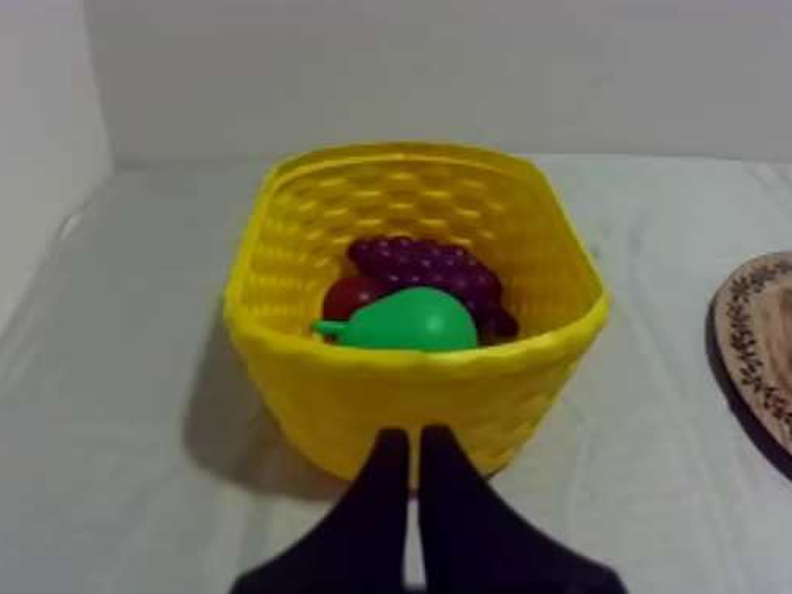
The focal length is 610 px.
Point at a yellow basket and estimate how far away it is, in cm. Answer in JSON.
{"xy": [460, 195], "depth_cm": 43.4}
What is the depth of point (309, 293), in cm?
42.5
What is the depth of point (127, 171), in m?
0.67
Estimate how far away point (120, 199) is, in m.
0.61
